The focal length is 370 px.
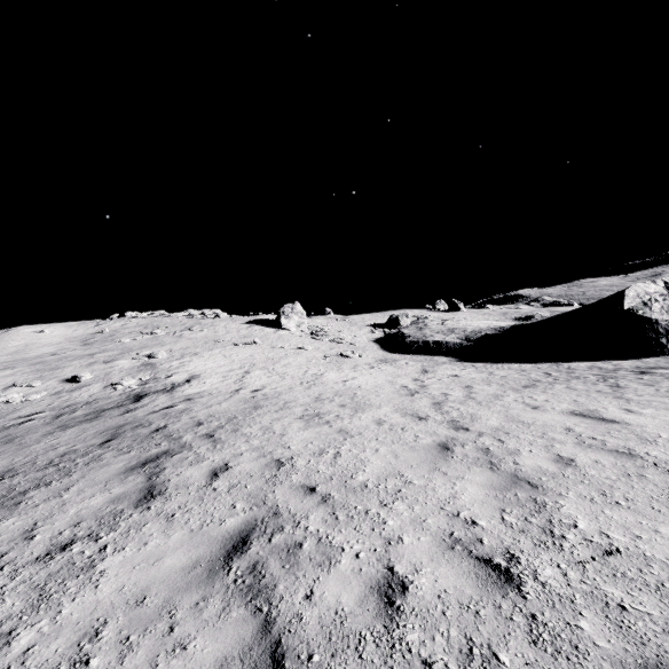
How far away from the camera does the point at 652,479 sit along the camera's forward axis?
5.12 m

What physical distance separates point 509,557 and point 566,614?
75 cm

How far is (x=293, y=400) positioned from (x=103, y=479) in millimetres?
6505

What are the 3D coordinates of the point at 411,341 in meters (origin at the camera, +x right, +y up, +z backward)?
(6.58, -0.70, -31.33)

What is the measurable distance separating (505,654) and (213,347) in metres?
28.1

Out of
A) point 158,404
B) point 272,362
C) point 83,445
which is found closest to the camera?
point 83,445

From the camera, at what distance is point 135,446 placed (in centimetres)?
859

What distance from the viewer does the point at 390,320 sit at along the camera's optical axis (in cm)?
4601

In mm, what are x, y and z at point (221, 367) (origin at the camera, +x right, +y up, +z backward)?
(-6875, -2030, -22266)

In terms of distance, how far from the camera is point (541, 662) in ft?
8.44

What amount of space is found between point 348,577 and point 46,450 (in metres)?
9.21

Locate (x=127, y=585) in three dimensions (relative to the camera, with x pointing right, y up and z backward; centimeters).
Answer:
(-218, -266, -387)

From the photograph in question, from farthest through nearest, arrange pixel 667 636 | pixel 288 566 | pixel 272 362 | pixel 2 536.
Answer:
pixel 272 362 > pixel 2 536 > pixel 288 566 > pixel 667 636

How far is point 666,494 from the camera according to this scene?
4696 mm

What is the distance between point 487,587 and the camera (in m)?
3.33

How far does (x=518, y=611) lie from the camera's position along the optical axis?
304cm

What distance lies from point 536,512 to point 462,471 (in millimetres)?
1438

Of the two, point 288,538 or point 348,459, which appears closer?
point 288,538

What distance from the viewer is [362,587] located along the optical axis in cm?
350

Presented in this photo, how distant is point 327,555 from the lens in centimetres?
401

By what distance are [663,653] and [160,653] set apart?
375 cm

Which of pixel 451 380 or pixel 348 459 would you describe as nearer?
pixel 348 459

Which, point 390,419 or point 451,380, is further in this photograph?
point 451,380
